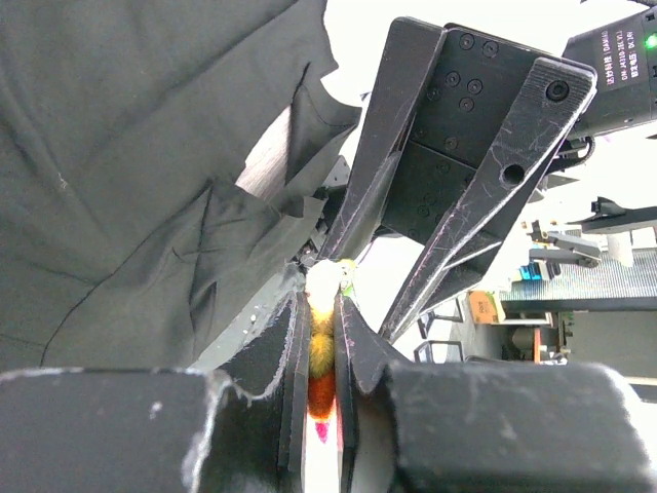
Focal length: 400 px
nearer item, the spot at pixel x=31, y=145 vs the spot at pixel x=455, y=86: The spot at pixel x=455, y=86.
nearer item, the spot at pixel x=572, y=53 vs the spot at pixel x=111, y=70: The spot at pixel x=572, y=53.
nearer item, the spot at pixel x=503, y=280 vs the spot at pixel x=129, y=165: The spot at pixel x=129, y=165.
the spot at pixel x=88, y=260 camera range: 27 cm.
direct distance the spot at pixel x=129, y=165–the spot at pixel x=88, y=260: 8 cm.
